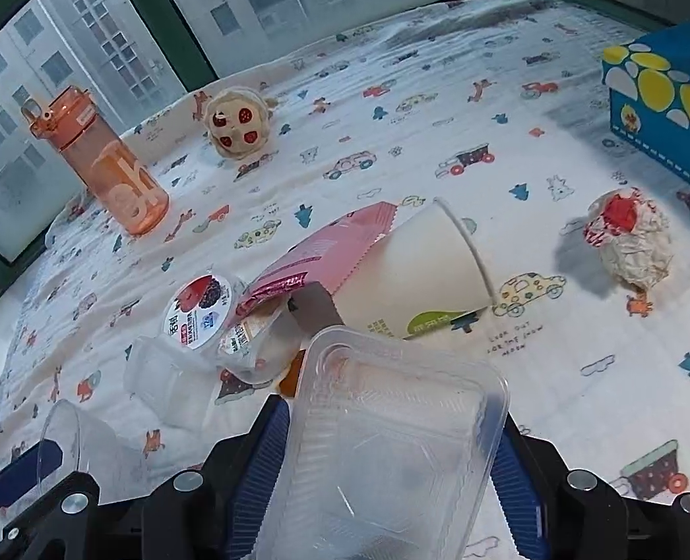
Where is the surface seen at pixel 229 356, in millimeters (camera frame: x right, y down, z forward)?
(-78, 50, 261)

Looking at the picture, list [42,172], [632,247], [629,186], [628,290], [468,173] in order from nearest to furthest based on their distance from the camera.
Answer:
1. [632,247]
2. [628,290]
3. [629,186]
4. [468,173]
5. [42,172]

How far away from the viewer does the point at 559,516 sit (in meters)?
0.063

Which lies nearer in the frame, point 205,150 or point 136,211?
point 136,211

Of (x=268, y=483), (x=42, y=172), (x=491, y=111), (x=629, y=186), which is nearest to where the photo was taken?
(x=268, y=483)

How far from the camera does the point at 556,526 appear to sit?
60mm

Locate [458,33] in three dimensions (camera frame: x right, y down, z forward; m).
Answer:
(0.165, -0.384, 0.525)

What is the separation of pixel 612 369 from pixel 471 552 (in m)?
0.125

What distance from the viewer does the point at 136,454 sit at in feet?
0.917

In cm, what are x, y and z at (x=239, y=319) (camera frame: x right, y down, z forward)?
(-7.3, 2.7, 27.5)

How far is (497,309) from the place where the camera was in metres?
0.240

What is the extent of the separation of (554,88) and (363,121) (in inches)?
8.58

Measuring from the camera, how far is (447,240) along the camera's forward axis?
0.212 meters

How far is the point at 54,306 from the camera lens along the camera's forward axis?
1.621 feet

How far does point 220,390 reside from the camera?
11.28 inches

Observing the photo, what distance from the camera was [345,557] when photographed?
10.9 centimetres

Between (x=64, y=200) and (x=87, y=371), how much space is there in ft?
1.610

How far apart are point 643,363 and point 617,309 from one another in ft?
0.130

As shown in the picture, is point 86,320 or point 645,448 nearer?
point 645,448

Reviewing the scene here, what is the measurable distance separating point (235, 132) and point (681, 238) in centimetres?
45.7

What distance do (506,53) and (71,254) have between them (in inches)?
28.08

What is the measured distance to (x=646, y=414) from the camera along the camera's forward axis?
16.1 cm

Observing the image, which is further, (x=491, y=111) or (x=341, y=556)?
(x=491, y=111)
